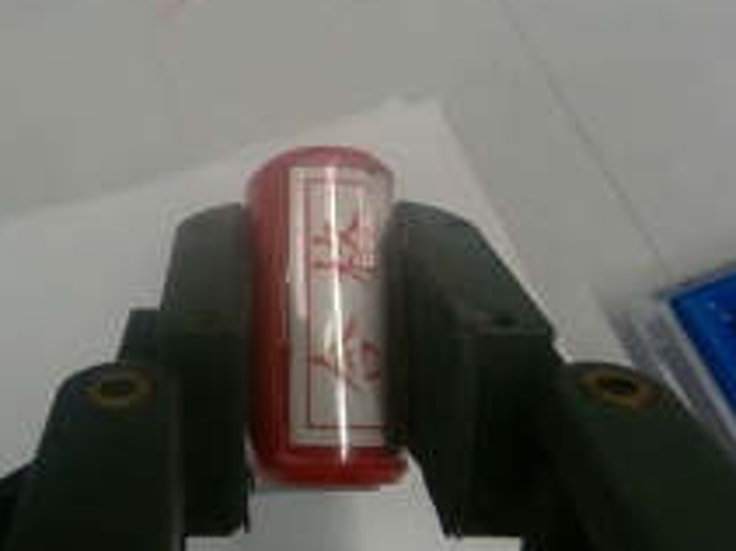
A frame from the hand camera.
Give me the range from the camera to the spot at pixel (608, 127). 19.2 cm
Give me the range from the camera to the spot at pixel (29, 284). 16.4 cm
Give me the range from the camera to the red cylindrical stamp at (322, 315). 9.4 cm
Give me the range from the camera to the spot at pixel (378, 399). 9.2 cm
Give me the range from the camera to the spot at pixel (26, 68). 18.6 cm
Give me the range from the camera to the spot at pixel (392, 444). 9.2 cm
